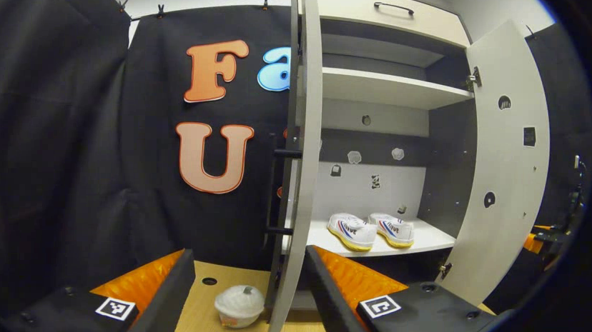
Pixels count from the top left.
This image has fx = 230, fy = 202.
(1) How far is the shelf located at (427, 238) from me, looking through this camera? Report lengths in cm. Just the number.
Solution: 57.1
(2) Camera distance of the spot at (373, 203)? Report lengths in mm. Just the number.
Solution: 772
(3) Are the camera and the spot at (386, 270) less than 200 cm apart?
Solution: yes
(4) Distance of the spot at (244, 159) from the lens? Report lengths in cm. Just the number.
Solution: 83.7
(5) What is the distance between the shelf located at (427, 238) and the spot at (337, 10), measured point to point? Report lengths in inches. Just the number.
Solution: 29.1
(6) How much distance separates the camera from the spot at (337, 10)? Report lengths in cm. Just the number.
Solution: 44.0
